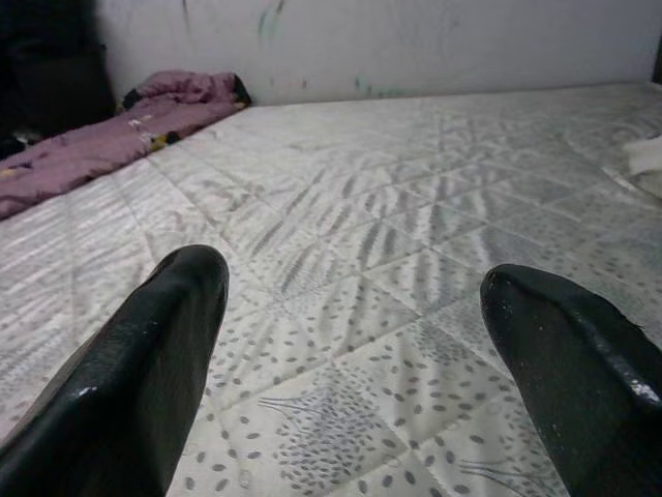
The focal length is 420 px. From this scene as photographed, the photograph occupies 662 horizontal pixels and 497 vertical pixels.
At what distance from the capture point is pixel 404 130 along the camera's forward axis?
3.358 ft

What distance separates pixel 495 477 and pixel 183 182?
0.77m

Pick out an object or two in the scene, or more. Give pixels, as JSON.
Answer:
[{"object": "purple blanket", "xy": [114, 124]}]

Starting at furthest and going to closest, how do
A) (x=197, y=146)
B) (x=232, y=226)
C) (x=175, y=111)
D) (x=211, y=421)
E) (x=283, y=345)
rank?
(x=175, y=111)
(x=197, y=146)
(x=232, y=226)
(x=283, y=345)
(x=211, y=421)

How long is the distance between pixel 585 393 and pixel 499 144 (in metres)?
0.88

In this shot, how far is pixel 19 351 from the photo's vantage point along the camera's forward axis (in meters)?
0.42

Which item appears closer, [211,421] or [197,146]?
[211,421]

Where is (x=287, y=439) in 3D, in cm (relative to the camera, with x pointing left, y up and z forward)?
(3.3, -13.6, 29.8)

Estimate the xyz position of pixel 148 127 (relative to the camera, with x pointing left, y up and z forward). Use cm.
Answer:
(54.7, 35.4, 124.1)

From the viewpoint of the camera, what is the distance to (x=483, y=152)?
0.82m

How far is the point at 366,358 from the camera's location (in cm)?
36.0

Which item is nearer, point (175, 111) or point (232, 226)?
point (232, 226)

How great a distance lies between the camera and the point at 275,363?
0.36 m

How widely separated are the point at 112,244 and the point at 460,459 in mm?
559

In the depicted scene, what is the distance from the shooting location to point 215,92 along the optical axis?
4.762 feet

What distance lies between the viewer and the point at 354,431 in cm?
29.8

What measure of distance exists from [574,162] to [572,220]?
241 mm

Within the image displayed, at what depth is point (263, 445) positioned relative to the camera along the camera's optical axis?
0.970ft
